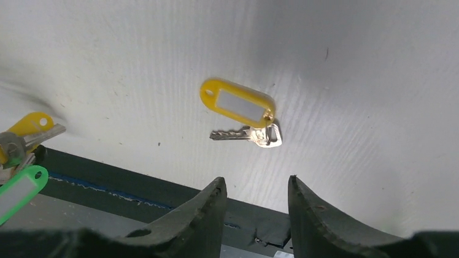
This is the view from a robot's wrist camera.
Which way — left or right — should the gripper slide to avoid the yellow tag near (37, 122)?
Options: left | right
right
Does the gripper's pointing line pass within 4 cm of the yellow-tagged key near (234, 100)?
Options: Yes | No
Yes
